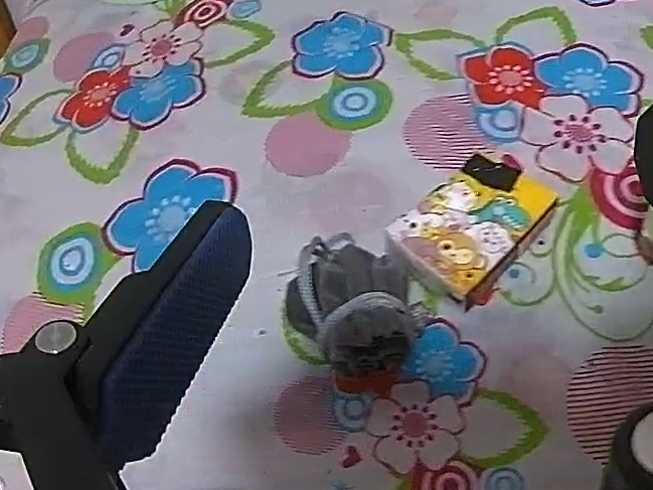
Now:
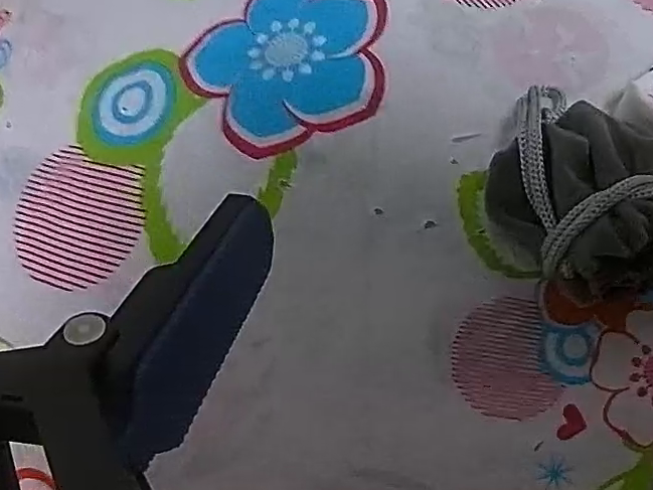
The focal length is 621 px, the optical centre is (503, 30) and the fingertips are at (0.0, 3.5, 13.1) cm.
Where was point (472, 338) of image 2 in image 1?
[287, 404]
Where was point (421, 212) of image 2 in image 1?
[256, 325]
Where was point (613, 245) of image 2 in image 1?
[350, 338]
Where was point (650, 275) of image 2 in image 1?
[382, 357]
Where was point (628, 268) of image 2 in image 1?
[365, 353]
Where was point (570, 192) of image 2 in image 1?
[331, 306]
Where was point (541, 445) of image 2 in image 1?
[332, 471]
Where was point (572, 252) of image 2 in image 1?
[329, 345]
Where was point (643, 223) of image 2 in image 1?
[368, 324]
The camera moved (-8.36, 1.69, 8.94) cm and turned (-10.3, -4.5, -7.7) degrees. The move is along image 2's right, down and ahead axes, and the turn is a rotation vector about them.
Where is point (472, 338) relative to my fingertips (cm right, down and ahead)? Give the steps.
Same point in image 1: (287, 404)
Lens distortion: too large to triangulate
Estimated depth ≈ 16.4 cm
Right of the camera ≈ -0.9 cm
Down from the camera ≈ 8.9 cm
Offset = (right, down, depth) − fingertips = (-0.9, 8.9, 16.4) − (0.0, 3.5, 13.1) = (-0.9, 5.4, 3.3) cm
Between the fingers? no
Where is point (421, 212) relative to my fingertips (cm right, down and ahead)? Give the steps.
Same point in image 1: (256, 325)
Lens distortion: too large to triangulate
Estimated depth ≈ 19.2 cm
Right of the camera ≈ -2.6 cm
Down from the camera ≈ 5.8 cm
Offset = (right, down, depth) − fingertips = (-2.6, 5.8, 19.2) − (0.0, 3.5, 13.1) = (-2.6, 2.3, 6.1) cm
Between the fingers? no
